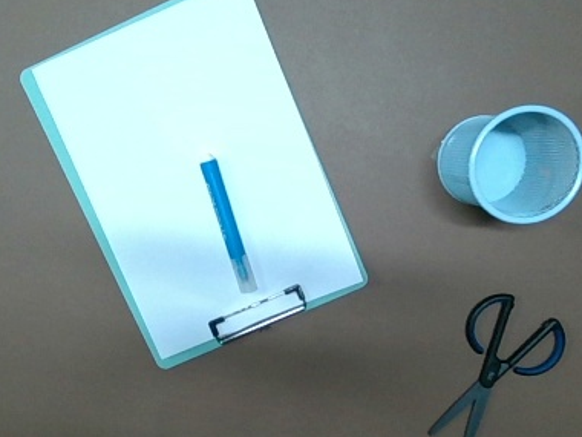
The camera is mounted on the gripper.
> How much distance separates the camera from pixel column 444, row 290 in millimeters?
570
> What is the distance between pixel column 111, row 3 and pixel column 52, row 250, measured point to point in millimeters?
233
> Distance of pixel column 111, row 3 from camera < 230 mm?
nope
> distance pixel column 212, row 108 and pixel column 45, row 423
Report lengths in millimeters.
354
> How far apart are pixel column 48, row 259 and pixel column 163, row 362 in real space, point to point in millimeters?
149
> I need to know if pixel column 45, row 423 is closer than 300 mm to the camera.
nope
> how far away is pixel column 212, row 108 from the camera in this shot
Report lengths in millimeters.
546
